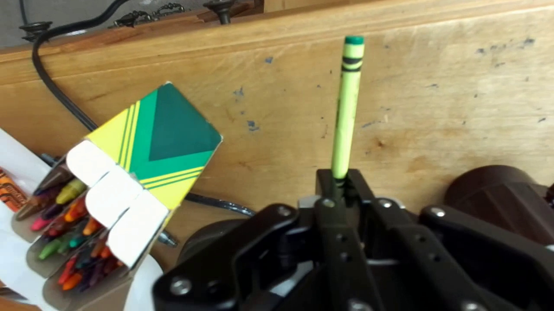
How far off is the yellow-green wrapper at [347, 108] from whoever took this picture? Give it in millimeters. Roughly 143 millimeters.
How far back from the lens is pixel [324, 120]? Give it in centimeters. Roughly 21.9 centimeters.
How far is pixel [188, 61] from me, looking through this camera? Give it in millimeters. Roughly 214 millimeters.
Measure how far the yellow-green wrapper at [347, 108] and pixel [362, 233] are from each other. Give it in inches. Roughly 2.2 inches.
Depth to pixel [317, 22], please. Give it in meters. Roughly 0.192 meters.
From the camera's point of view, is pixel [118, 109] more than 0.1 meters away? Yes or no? Yes.
